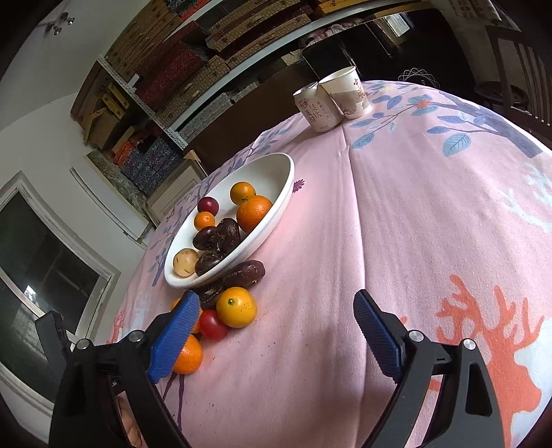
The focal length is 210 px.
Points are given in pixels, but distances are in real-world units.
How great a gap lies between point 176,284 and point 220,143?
44.23 inches

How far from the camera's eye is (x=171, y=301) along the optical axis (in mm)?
295

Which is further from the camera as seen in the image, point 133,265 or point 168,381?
point 133,265

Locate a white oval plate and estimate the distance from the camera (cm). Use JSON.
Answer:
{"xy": [286, 192], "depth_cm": 22.2}

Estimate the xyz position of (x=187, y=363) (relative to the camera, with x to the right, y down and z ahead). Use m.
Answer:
(-0.083, 0.118, 0.156)

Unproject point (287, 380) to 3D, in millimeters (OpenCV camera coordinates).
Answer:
(7, 100, 121)

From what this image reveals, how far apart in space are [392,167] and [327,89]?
0.679ft

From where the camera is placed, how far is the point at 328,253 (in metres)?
0.176

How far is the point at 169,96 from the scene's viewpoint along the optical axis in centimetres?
91.5

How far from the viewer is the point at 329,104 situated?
31.6 centimetres

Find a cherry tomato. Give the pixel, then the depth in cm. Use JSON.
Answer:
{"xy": [211, 325], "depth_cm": 17.6}

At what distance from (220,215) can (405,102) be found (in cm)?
36.2

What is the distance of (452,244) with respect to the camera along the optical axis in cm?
10.4

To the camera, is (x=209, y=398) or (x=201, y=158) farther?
(x=201, y=158)

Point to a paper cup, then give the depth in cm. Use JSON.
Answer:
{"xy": [348, 91], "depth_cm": 27.1}

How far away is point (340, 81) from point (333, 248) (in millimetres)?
271

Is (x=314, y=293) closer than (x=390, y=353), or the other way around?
(x=390, y=353)

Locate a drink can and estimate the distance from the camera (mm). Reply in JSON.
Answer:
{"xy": [315, 110], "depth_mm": 321}

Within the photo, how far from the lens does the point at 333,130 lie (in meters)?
0.336

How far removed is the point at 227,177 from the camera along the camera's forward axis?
0.400m

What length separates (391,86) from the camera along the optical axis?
11.72 inches
